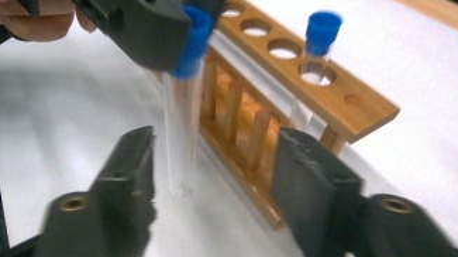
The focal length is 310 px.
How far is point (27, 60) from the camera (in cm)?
34.8
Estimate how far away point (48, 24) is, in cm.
16.6
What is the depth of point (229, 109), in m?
0.22
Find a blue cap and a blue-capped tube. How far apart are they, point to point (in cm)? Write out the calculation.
Blue cap: pixel (324, 24), depth ≈ 15.9 cm
Blue-capped tube: pixel (181, 81), depth ≈ 10.4 cm
Difference in the image plane ≈ 8.4 cm
Depth difference = 15.9 − 10.4 = 5.5 cm
Total distance = √(difference in the image plane² + depth difference²) = √(8.4² + 5.5²) = 10.0 cm
